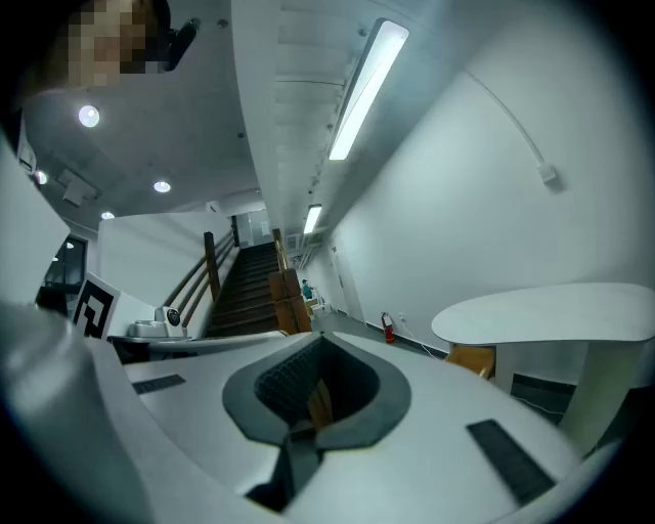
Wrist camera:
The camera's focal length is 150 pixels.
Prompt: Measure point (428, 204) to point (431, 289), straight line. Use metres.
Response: 0.811 m

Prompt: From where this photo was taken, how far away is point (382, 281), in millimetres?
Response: 2198 mm

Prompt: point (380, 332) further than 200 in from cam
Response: No

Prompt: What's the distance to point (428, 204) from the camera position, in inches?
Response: 45.9 in

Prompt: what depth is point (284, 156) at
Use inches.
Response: 60.1 in

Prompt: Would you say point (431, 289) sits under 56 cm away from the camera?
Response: No

